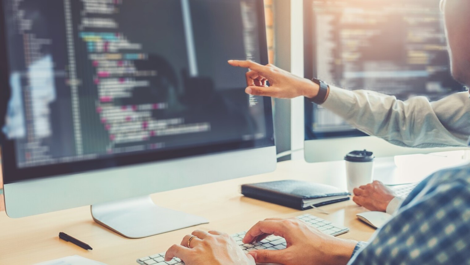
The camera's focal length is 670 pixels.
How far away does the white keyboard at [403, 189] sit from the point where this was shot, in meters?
1.640 meters
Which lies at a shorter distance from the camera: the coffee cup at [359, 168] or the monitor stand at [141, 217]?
the monitor stand
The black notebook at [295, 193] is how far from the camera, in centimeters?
152.5 centimeters
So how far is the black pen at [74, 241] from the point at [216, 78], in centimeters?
44.7 centimeters
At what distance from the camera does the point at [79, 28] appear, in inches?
49.7 inches
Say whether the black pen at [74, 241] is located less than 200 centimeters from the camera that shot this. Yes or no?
yes
